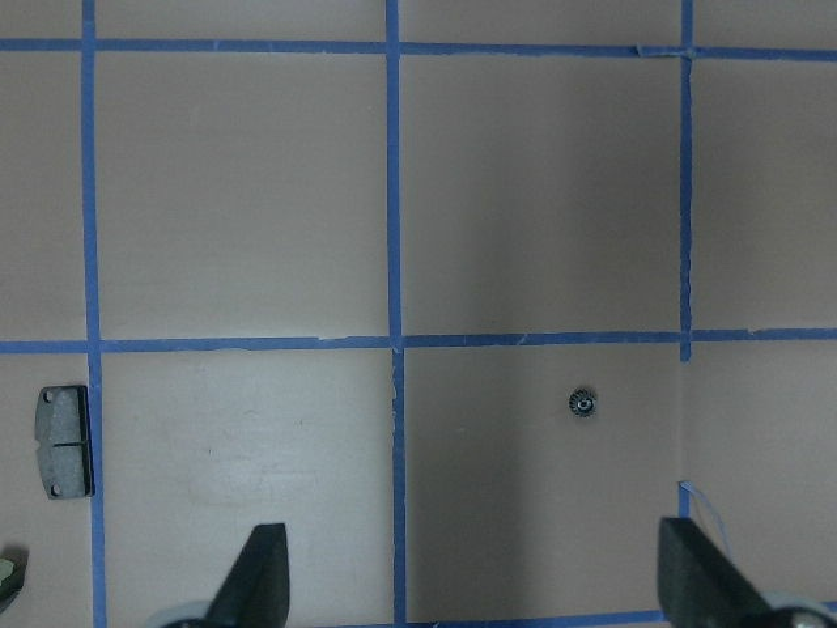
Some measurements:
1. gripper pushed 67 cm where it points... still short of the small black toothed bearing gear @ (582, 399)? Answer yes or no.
no
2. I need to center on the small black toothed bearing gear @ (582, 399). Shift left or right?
right
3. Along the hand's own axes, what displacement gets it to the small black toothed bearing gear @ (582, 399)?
11.7 cm right; 4.9 cm down; 33.6 cm forward
